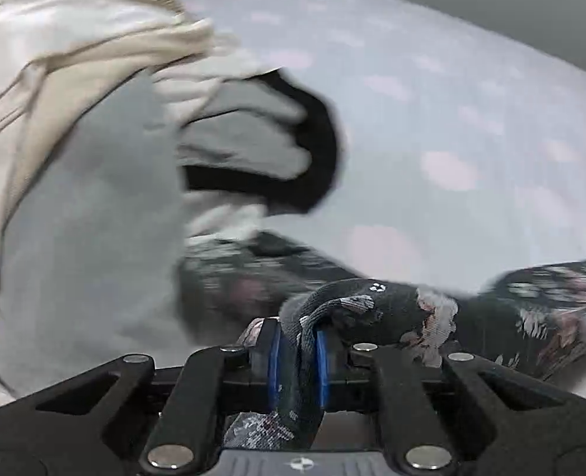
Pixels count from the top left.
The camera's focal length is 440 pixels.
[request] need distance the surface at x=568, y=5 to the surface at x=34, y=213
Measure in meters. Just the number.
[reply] 2.127
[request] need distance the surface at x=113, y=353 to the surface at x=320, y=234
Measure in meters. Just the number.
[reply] 0.192
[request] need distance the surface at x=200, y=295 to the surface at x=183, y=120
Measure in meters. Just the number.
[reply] 0.135
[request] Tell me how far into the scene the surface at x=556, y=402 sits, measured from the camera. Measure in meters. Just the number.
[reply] 0.069
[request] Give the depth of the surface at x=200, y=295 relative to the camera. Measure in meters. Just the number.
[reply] 0.255
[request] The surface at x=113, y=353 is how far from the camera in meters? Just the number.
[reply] 0.231
